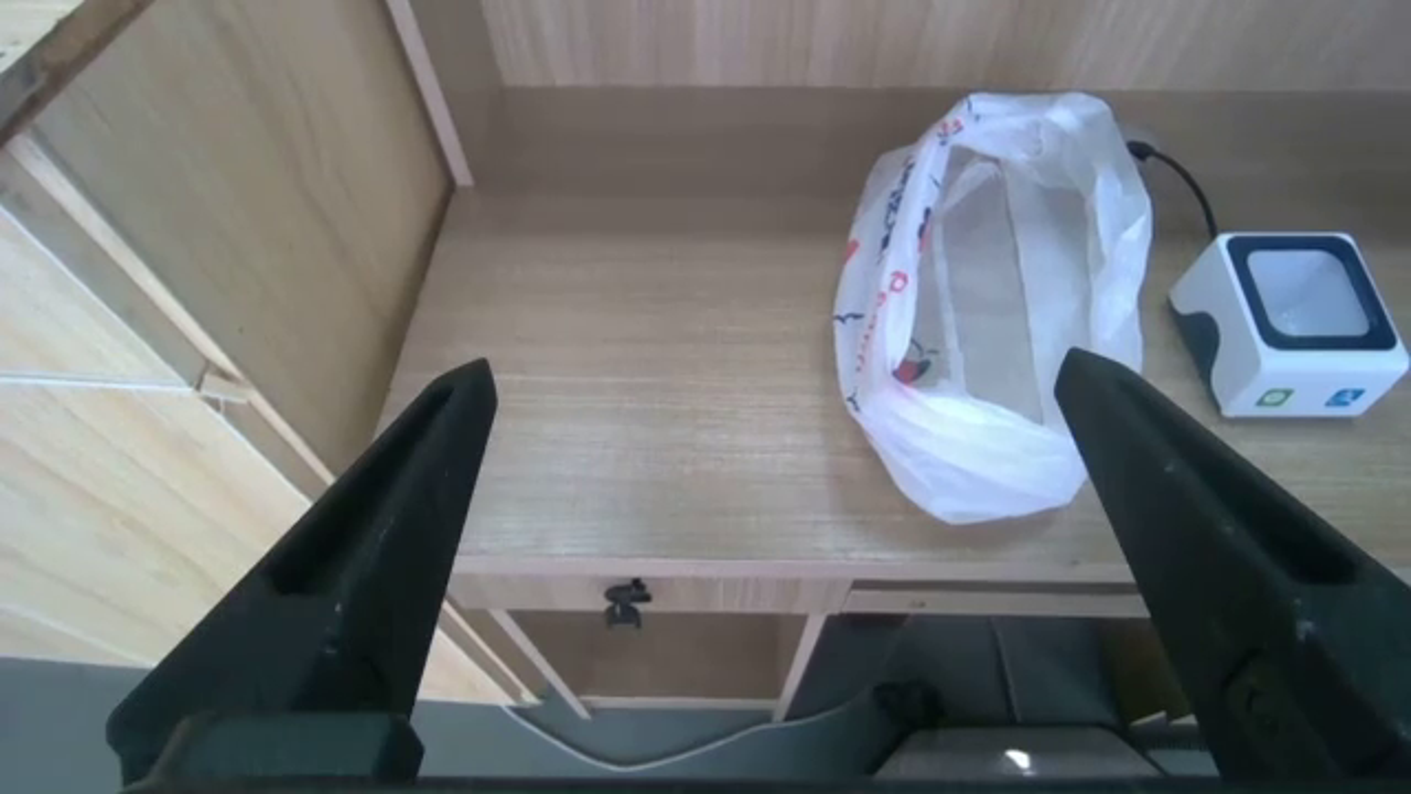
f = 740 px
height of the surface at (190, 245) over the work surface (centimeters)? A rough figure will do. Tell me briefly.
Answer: It's 16cm up.
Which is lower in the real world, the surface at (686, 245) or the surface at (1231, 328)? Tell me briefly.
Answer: It's the surface at (686, 245).
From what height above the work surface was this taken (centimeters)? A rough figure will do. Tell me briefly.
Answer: It's 41cm up.
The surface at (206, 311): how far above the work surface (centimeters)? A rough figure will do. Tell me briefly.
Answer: Its height is 14cm.
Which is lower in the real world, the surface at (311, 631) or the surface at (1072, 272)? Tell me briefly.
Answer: It's the surface at (1072, 272).
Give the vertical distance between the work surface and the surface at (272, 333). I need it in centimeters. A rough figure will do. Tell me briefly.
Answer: It's 9cm up.
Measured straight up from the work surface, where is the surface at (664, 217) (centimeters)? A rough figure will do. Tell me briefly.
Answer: It's 0cm up.
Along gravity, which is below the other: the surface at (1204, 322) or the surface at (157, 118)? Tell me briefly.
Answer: The surface at (1204, 322) is lower.
